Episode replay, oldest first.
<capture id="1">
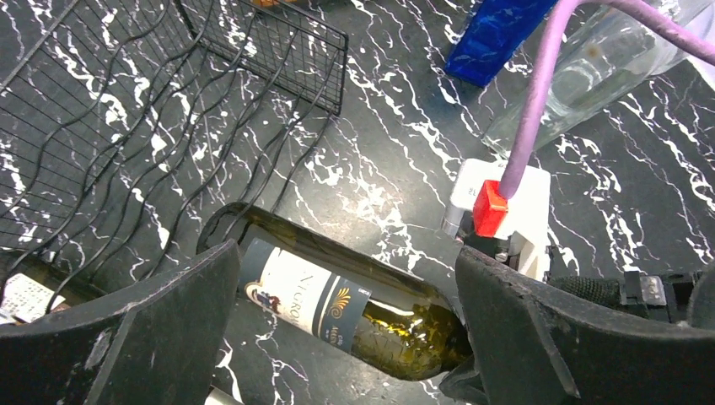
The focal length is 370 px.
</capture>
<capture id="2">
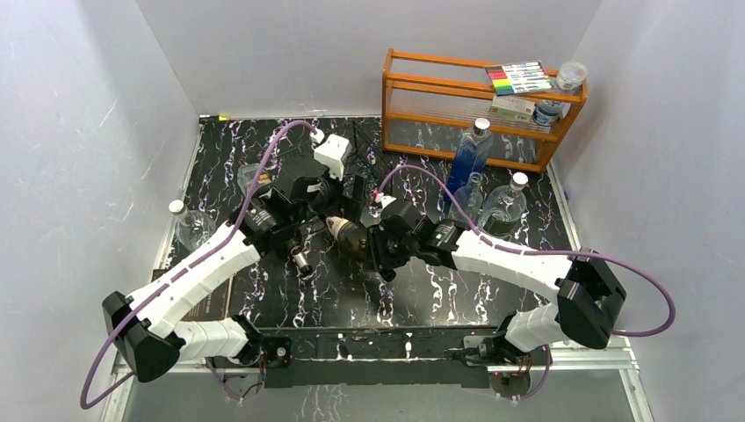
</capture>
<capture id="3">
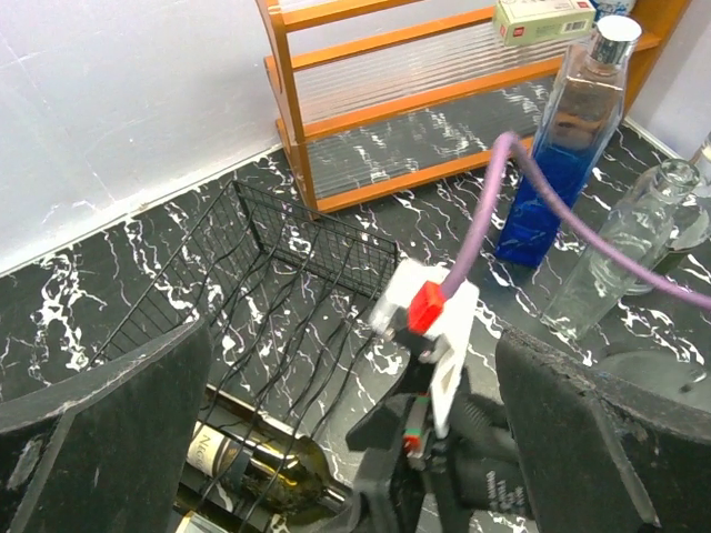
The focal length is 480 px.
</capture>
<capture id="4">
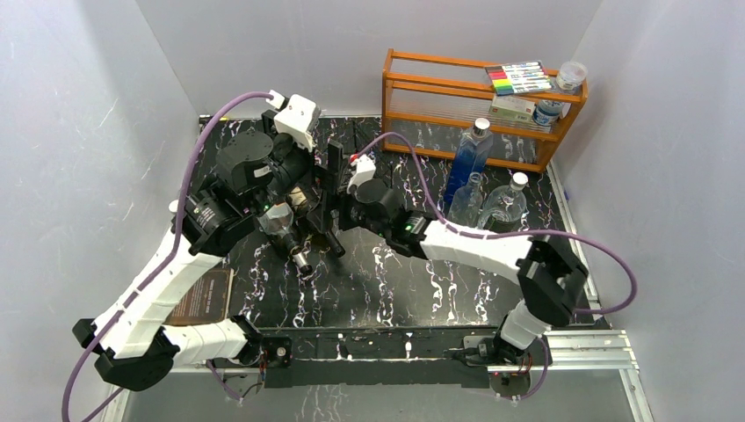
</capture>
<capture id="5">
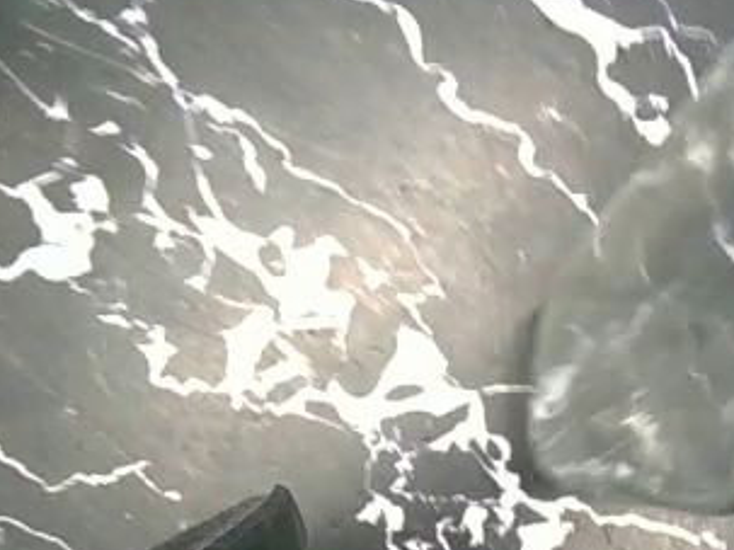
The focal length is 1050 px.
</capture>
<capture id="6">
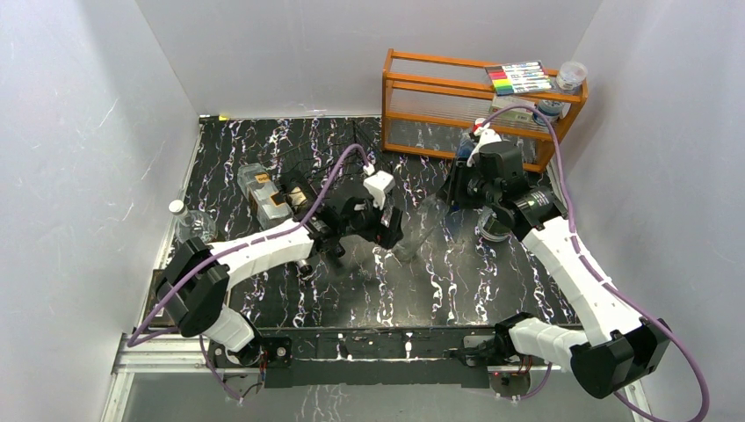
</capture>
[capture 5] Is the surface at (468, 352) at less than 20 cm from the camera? No
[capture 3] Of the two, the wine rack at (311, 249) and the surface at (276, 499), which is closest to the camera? The surface at (276, 499)
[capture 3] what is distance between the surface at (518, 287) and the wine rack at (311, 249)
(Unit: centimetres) 26.9 cm
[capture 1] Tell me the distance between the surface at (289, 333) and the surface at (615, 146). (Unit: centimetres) 46.4 cm
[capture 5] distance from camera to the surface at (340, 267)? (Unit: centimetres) 25.7 cm
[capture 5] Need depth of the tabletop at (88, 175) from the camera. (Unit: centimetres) 25.9 cm
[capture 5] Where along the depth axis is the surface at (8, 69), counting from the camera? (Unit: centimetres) 26.3 cm
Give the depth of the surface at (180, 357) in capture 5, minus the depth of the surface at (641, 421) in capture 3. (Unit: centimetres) 18.0 cm
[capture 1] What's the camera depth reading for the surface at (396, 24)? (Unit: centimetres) 47.4 cm
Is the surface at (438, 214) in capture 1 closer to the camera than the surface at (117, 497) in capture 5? No
